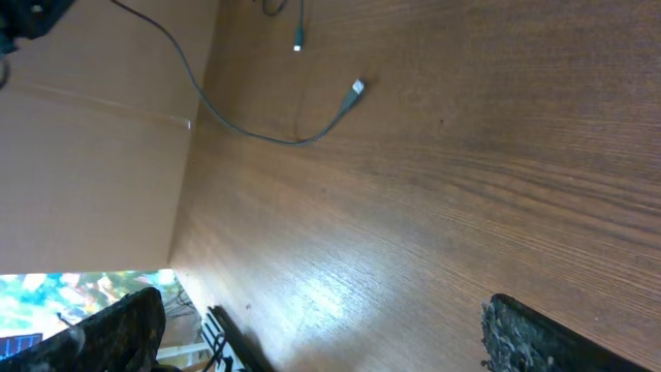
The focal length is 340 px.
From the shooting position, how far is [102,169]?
78.5 centimetres

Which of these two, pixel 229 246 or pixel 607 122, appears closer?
pixel 607 122

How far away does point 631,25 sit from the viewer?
216 mm

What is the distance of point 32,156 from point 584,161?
928mm

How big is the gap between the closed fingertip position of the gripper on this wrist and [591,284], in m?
0.211

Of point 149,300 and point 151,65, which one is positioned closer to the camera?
point 149,300

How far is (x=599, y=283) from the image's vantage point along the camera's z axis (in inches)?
8.35

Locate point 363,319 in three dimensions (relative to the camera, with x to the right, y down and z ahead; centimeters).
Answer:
(3.8, 14.5, 35.9)

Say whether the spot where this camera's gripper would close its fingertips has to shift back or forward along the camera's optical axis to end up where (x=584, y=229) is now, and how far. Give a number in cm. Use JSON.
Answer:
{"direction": "forward", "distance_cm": 12.7}

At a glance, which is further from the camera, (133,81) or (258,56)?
(133,81)

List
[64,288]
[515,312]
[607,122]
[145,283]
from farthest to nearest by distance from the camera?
[145,283] > [64,288] > [607,122] > [515,312]

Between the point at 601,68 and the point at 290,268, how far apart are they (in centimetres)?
39.4

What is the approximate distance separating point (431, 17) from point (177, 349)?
118.07 inches

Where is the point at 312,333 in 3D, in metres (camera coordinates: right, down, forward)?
(-0.019, 0.186, 0.419)

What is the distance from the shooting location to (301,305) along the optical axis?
44.4cm

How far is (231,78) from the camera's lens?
0.724m

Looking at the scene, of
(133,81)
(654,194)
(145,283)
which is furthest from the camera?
(145,283)

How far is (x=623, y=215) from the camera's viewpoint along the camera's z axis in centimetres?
20.7

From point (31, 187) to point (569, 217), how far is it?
0.932 metres

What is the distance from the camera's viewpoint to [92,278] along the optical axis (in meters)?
2.270

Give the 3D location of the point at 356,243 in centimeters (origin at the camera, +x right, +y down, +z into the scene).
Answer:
(3.3, 6.6, 38.0)

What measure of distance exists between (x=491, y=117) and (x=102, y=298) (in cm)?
279.5

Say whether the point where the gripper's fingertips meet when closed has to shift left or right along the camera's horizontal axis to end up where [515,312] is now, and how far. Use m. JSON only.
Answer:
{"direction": "right", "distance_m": 0.046}

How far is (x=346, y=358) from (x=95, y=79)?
776 millimetres

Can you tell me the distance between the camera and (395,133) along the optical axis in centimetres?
35.7

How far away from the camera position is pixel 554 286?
231 millimetres

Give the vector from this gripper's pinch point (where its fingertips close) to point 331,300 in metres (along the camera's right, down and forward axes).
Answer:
(0.004, 0.103, 0.307)
